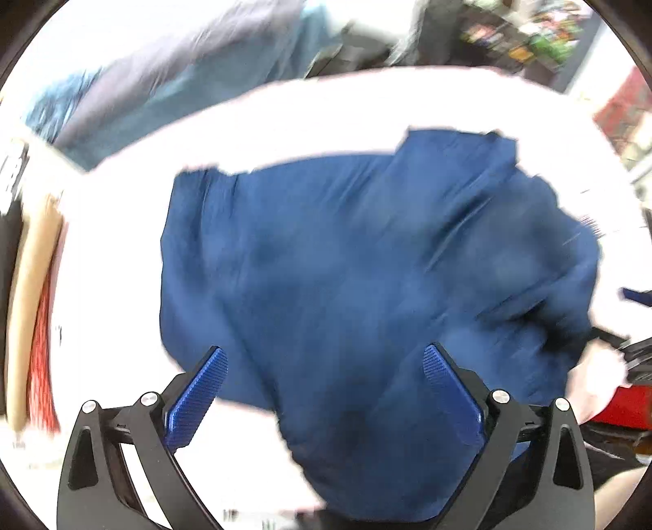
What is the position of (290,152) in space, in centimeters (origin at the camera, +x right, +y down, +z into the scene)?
(-5.2, -17.8, 33.8)

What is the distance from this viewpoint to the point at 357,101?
1.182ft

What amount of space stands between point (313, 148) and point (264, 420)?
37.2 cm

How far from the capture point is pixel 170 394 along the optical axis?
6.9cm

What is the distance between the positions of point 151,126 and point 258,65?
594 mm

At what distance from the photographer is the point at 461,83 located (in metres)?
0.35

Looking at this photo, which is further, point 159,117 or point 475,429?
point 159,117

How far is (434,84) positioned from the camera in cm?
35.8

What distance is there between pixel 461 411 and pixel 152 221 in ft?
1.45

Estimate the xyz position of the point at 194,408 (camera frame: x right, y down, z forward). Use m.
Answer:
(-0.050, 0.052, 0.076)

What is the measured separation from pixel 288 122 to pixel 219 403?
0.43 meters

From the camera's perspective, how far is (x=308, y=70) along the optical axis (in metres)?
0.76

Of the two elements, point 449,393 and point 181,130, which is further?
point 181,130

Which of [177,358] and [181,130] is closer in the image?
[177,358]

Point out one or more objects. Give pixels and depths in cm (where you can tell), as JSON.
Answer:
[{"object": "jacket", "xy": [366, 265]}, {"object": "bed", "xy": [306, 118], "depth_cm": 35.7}]

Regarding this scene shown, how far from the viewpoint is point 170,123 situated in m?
0.81

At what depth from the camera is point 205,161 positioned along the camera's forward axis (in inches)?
13.82

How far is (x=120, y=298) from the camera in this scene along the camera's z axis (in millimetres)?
303
